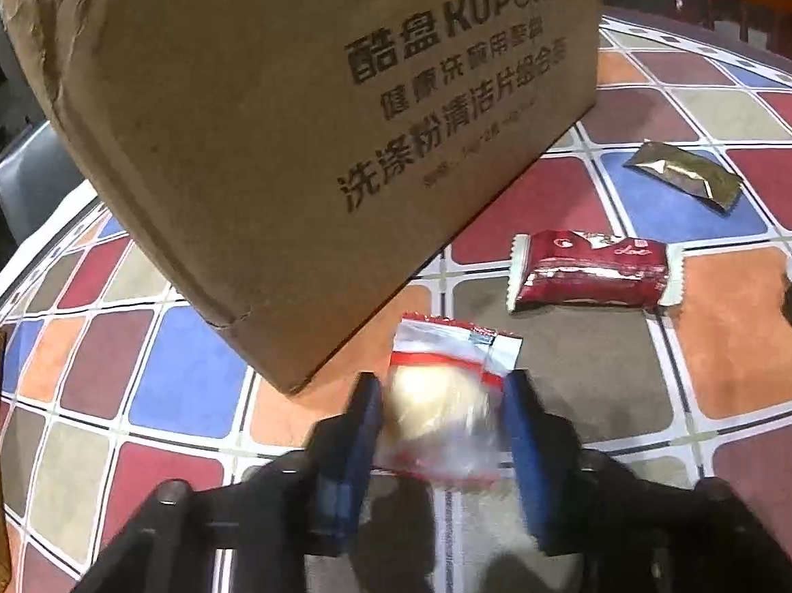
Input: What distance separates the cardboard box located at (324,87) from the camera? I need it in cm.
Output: approximately 9.4cm
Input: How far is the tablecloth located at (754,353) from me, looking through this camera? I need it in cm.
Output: approximately 11.4cm
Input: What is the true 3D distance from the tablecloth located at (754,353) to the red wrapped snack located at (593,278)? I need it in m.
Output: approximately 0.066m
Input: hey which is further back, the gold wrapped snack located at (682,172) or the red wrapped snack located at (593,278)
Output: the gold wrapped snack
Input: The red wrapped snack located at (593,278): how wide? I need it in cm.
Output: approximately 2.5cm
